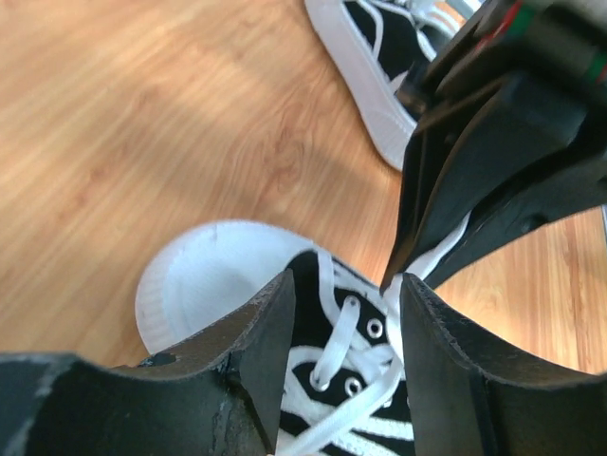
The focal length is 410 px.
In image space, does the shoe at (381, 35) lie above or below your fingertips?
The shoe at (381, 35) appears above the fingertips in the picture.
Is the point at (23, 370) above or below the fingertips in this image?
In the image, the point at (23, 370) is below the fingertips.
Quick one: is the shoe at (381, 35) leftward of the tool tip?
No.
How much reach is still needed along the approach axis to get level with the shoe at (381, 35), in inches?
Around 9.2 in to go.
